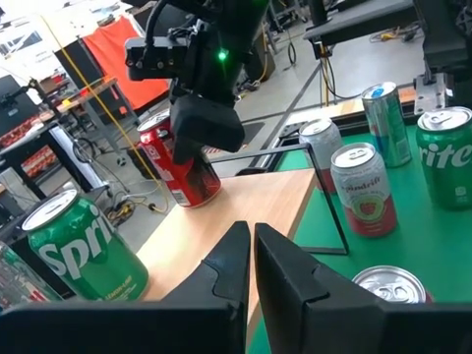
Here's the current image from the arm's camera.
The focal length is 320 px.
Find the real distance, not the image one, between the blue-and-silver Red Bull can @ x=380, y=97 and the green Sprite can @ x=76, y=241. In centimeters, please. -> 46.3 cm.
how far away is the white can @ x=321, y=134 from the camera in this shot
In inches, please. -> 19.8 in.
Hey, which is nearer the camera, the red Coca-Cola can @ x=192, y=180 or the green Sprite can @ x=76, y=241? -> The green Sprite can.
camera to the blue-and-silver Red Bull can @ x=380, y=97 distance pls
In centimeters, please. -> 48.8 cm.
